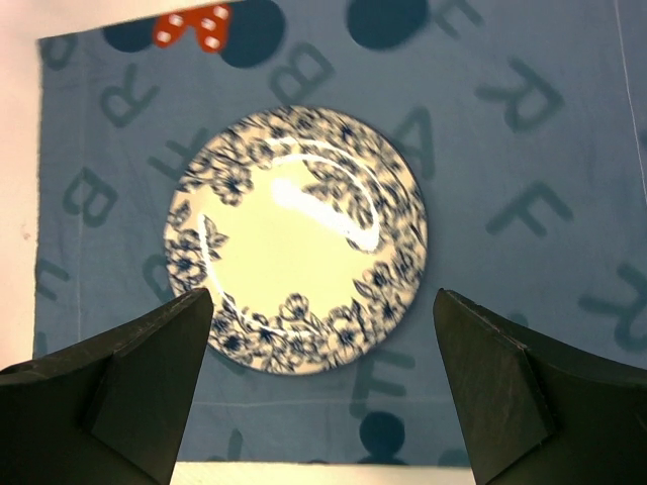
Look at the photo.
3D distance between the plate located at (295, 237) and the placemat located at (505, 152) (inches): 7.1
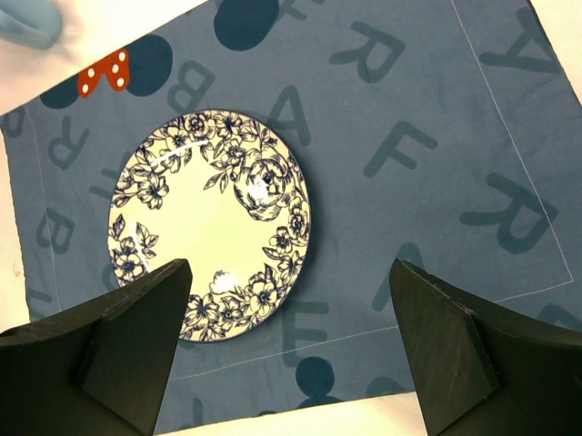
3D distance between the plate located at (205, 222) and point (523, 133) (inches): 11.0
